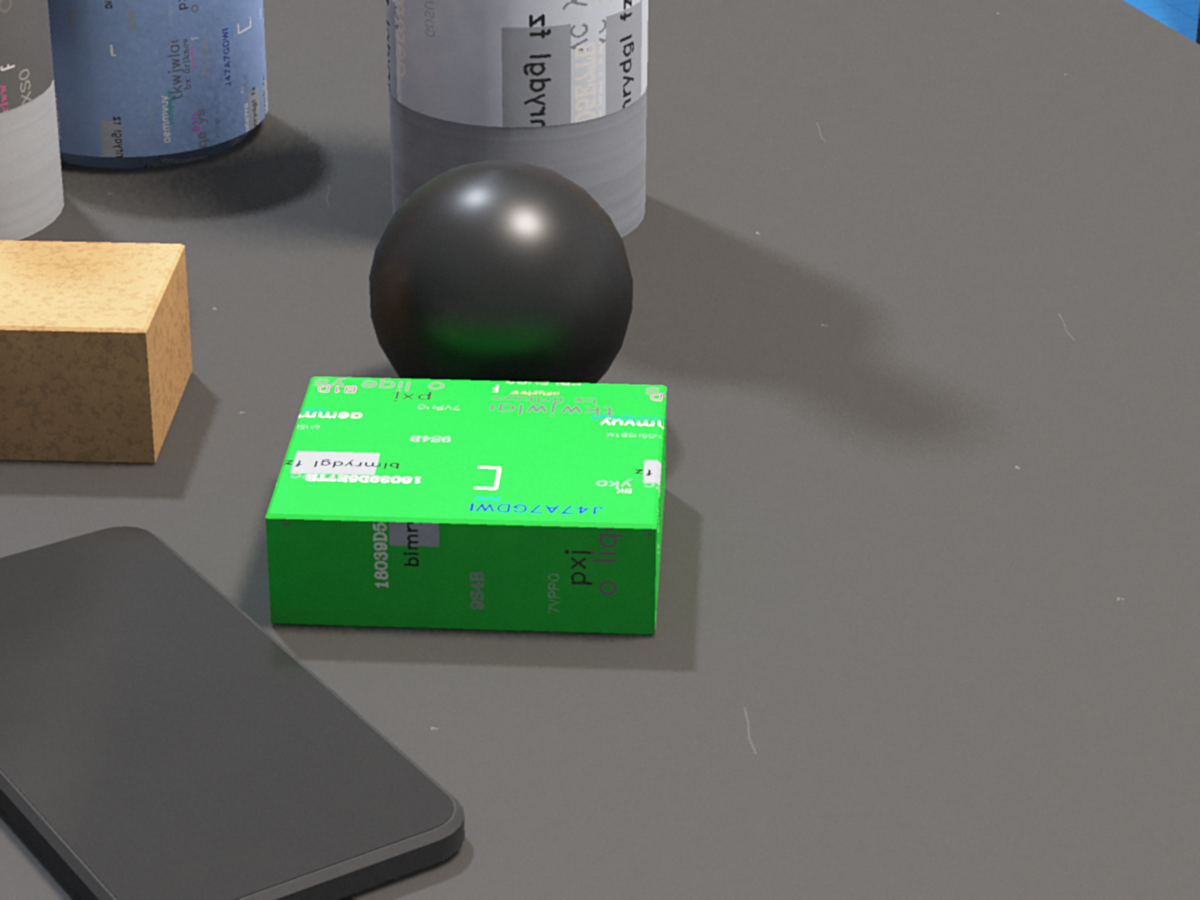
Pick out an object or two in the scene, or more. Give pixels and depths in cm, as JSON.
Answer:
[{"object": "ball", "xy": [501, 279], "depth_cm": 71.0}]

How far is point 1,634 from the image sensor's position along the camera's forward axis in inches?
25.11

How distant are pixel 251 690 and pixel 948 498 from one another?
190 millimetres

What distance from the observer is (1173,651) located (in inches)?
25.59

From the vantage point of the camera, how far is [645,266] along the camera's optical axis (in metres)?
0.845

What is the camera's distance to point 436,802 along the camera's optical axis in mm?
579

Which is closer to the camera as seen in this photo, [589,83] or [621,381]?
[621,381]

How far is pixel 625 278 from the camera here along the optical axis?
0.733 meters

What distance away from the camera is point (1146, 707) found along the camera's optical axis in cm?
62.9

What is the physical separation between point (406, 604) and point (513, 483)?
0.119 ft

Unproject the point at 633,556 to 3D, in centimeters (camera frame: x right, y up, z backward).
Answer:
(0.7, -2.3, -64.6)

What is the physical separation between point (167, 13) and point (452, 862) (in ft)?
1.289

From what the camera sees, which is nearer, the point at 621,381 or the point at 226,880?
the point at 226,880

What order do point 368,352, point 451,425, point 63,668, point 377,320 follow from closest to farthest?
point 63,668, point 451,425, point 377,320, point 368,352

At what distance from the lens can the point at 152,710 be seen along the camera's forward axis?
610 mm

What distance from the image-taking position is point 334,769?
0.590 m

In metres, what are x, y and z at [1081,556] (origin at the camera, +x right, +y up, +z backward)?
(0.113, -0.025, -0.689)

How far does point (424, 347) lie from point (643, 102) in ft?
0.558
